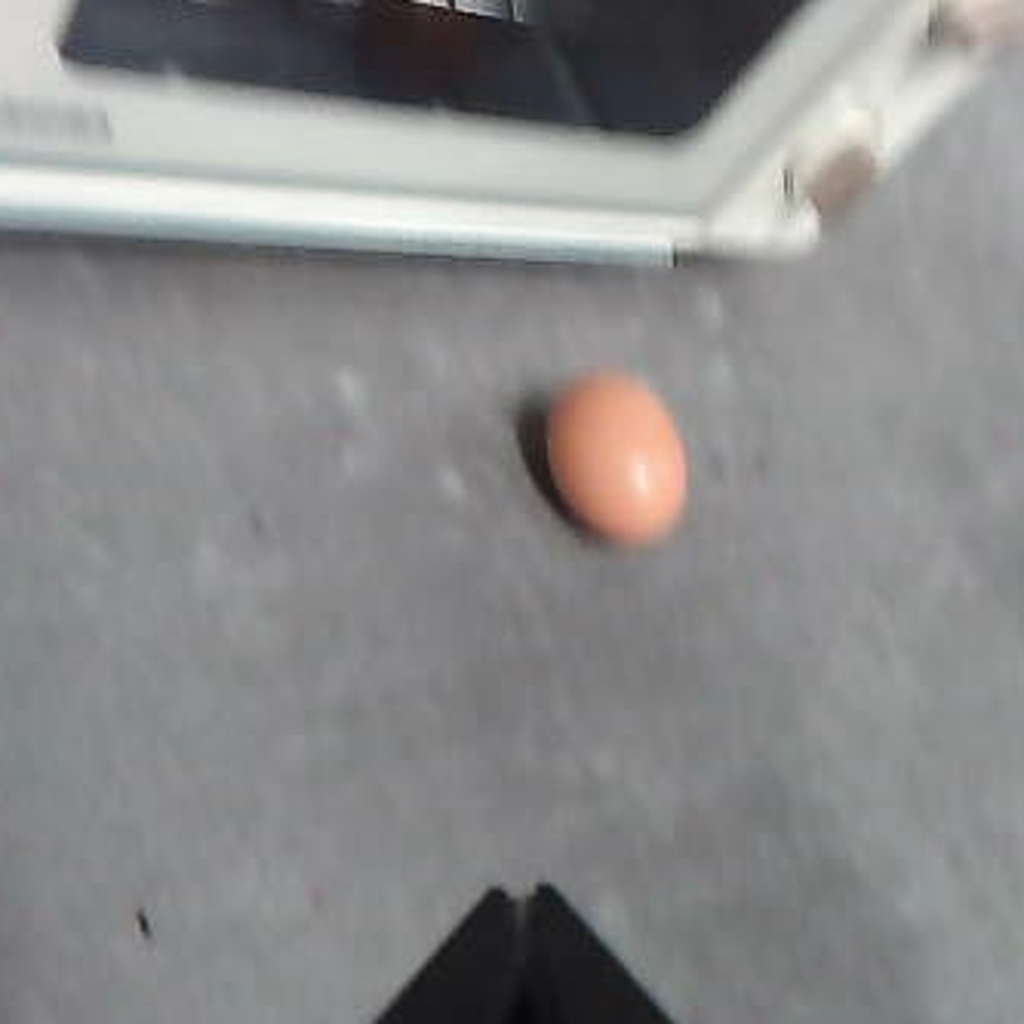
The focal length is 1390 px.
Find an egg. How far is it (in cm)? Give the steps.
Position in the image: (616, 453)
Opposite edges: (611, 373), (625, 541)
Span in pixels = √((625 − 611)² + (541 − 373)²) = 169 px
Physical span ≈ 5.6 cm
Distance = focal length × physical span / span in pixels = 1390 × 5.6 / 169 = 46.1 cm
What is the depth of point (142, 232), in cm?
42.1
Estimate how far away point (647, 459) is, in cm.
44.8
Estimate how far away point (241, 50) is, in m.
0.365
